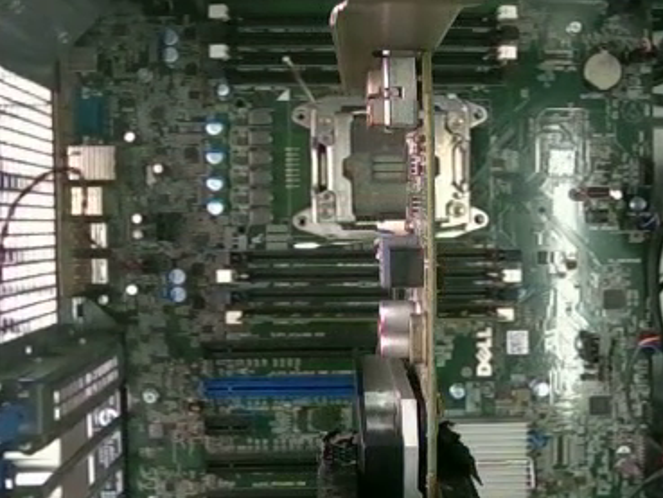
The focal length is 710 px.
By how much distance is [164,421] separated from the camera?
0.383 m

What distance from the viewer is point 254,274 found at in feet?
1.235

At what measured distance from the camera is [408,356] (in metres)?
0.151

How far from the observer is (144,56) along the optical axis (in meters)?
0.377

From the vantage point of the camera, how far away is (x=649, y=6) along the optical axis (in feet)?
1.227

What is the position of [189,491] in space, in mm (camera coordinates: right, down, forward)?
(-76, 131, 384)

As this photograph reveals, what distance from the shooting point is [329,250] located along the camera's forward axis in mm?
377

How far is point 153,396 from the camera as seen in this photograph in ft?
1.249

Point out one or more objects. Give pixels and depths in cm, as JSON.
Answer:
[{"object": "processor socket", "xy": [360, 164], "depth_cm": 37.4}, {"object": "gpu", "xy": [401, 355], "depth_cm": 15.3}]

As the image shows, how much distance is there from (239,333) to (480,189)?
150 millimetres

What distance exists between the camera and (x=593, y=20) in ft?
1.227

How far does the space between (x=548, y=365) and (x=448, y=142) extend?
0.434 ft

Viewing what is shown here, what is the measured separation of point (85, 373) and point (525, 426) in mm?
225

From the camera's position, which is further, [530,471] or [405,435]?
[530,471]

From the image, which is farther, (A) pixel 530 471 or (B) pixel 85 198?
(A) pixel 530 471

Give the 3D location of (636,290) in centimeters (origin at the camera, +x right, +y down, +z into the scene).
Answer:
(16.7, 2.3, 37.8)

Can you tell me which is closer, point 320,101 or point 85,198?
point 85,198

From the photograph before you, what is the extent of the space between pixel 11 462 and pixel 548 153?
0.292 meters
